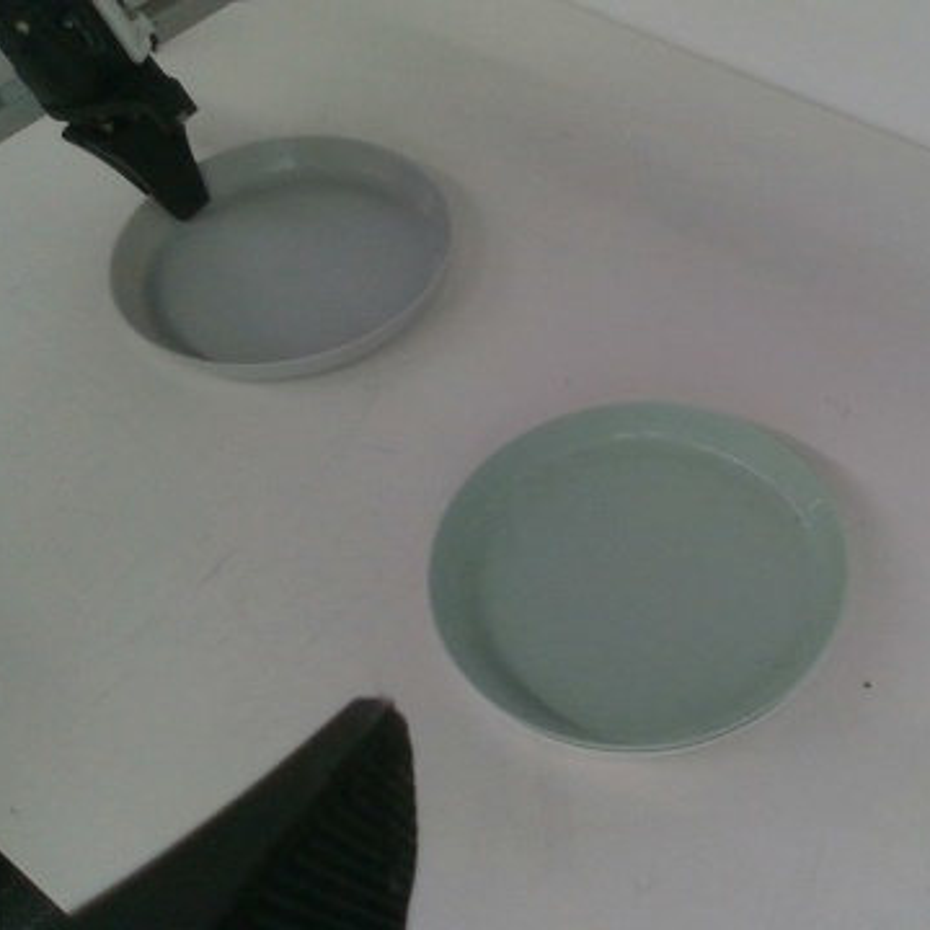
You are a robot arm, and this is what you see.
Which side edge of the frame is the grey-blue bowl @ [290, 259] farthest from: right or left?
right

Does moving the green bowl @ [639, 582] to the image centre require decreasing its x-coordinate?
yes

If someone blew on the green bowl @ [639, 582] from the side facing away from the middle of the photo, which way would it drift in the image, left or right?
left

